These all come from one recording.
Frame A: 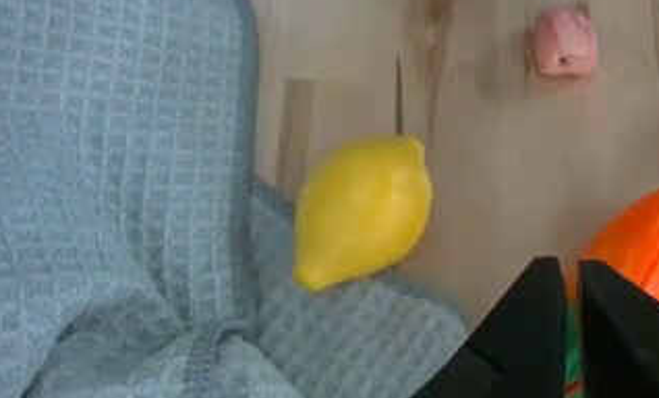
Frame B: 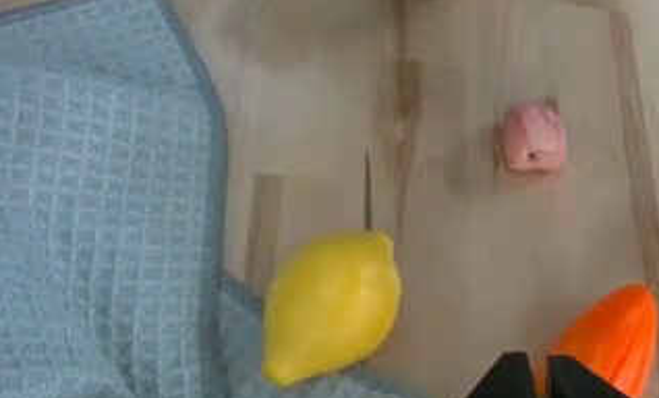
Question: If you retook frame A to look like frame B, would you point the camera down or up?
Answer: up

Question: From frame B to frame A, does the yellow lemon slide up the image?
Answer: yes

